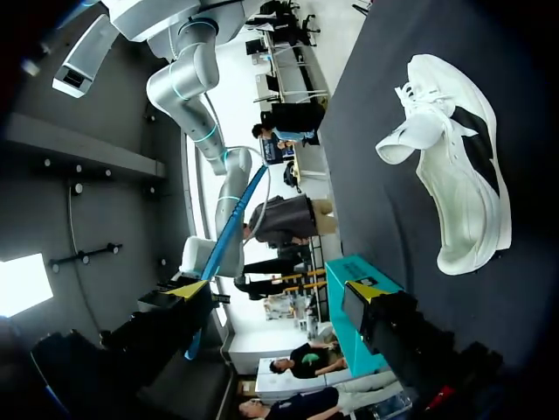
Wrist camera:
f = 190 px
**Hey, which is nearer the camera, point (390, 287) or point (211, 215)?**
point (390, 287)

**Estimate the camera's range to point (288, 195). In m, please.**
3.3

**I need the actual distance from point (382, 334) to point (162, 140), not the on-screen one. In m, please.**
3.9

**I need to know which of point (121, 200) and point (242, 310) is farther from the camera.**
point (242, 310)

**Is point (382, 334) more in the foreground than point (162, 140)?**
Yes.

